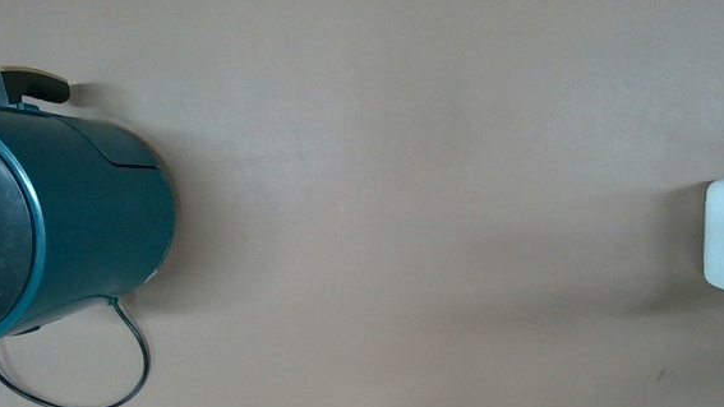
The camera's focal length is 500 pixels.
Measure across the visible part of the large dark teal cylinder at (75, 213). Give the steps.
Actual span ≈ 20.4 cm
Endpoints: (75, 119), (75, 309)
Span in pixels = 309 − 119 = 190 px
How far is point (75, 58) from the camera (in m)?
0.62
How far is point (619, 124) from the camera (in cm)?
63.3
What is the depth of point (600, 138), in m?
0.64
